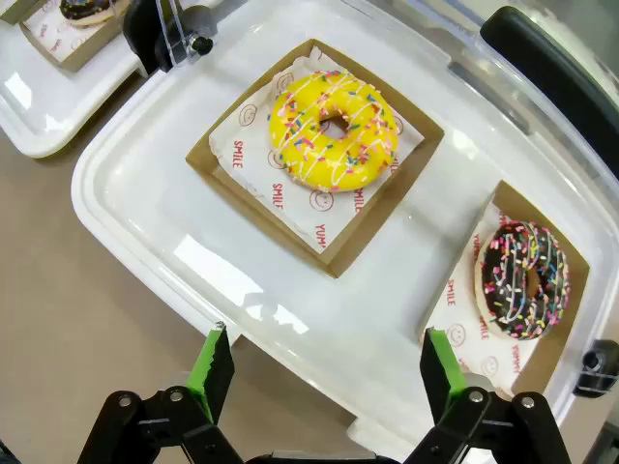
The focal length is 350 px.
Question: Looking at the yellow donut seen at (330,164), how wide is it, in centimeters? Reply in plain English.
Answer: I'd estimate 8.9 centimetres.

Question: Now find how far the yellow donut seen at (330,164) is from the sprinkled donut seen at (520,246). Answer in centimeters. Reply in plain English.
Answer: The distance is about 15.4 centimetres.

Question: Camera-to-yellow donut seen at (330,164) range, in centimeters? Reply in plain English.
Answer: Somewhere near 22.7 centimetres.

